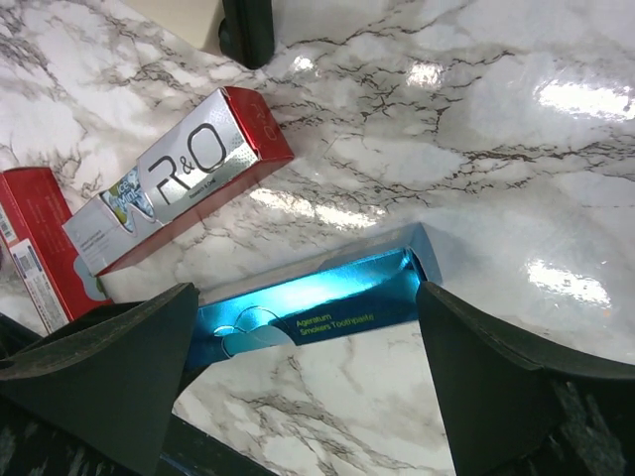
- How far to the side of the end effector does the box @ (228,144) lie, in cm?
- 4.4 cm to the left.
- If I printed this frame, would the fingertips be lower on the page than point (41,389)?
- No.
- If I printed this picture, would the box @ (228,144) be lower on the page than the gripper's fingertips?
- No.
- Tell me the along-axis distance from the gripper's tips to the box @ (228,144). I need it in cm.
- About 9.9 cm.
